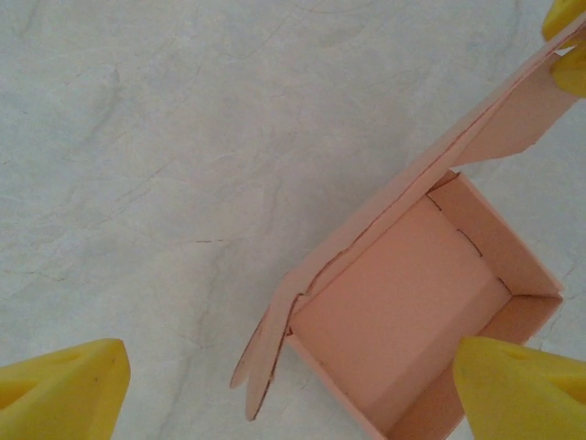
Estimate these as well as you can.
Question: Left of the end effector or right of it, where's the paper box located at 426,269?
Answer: Right.

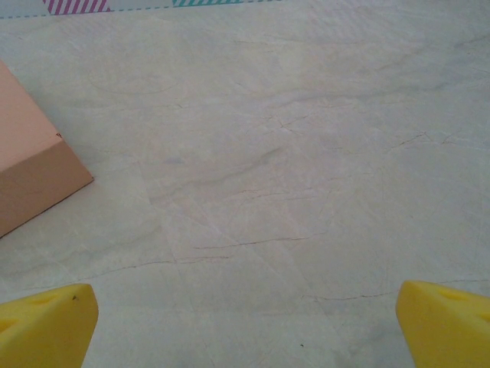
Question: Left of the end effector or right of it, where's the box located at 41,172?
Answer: Left.

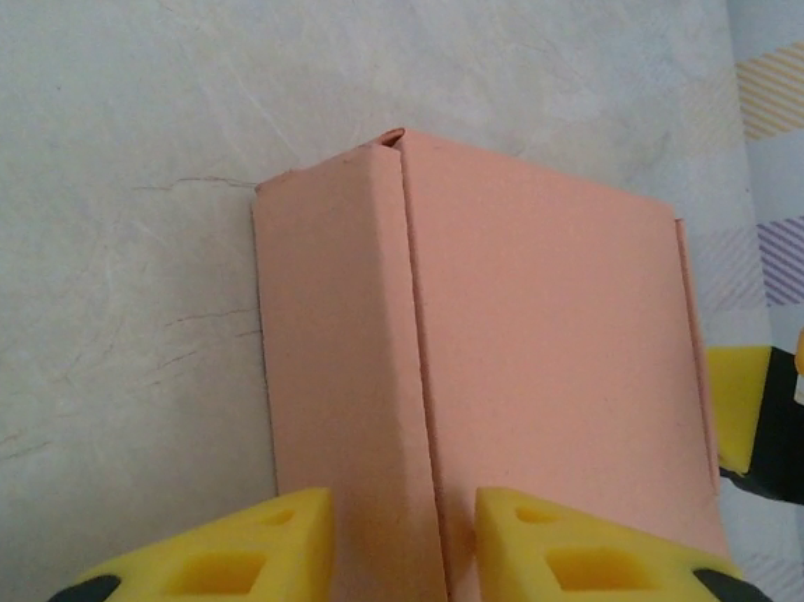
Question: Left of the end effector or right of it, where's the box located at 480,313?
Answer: Right.

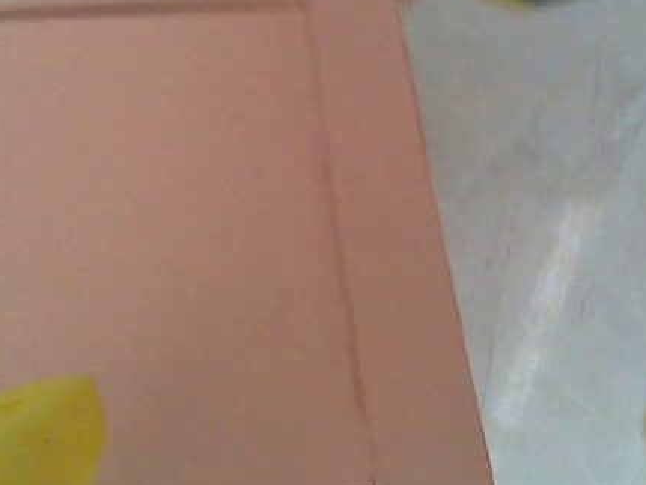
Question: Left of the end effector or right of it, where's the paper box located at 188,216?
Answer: Left.

